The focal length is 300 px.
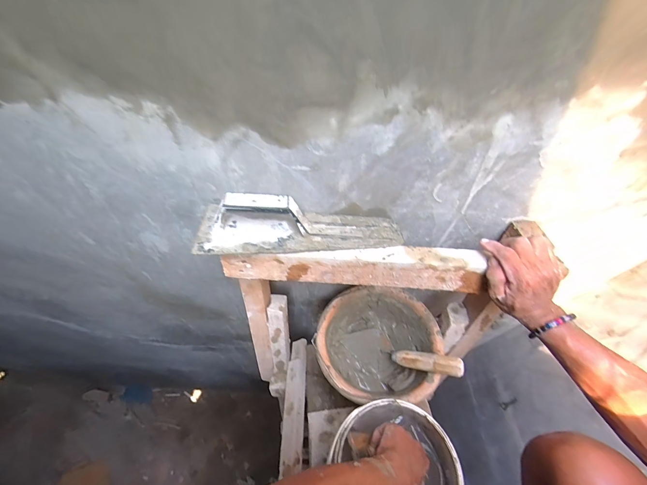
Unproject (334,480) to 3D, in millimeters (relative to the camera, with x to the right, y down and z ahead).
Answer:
(12, 247, 307)

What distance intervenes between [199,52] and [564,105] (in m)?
0.369

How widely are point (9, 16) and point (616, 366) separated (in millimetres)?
731

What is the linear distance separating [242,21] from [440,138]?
23.8 cm

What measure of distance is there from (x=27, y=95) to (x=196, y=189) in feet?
0.659

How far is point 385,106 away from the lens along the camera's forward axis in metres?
0.320

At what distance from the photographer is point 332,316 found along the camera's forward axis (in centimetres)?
64.1

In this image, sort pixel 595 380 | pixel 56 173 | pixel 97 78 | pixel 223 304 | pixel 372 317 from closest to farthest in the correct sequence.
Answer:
pixel 97 78, pixel 595 380, pixel 56 173, pixel 372 317, pixel 223 304

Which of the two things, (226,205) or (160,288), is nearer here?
(226,205)

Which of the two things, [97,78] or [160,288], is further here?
[160,288]

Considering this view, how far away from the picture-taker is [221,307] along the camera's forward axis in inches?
36.03

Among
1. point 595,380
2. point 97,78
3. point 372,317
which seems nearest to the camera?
point 97,78

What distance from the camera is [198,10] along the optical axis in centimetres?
25.6

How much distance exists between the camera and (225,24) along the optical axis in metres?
0.264

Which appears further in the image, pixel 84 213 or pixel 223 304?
pixel 223 304

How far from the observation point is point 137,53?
28.6 cm

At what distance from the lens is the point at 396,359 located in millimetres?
607

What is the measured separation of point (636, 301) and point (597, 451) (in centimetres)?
40.8

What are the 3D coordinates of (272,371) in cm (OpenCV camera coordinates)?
(-13.2, 33.2, 76.3)

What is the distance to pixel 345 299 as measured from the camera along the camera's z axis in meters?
0.667

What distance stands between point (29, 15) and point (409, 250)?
0.477 m

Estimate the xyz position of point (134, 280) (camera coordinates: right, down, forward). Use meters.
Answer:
(-0.475, 0.095, 0.744)

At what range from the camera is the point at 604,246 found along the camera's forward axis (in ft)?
1.834
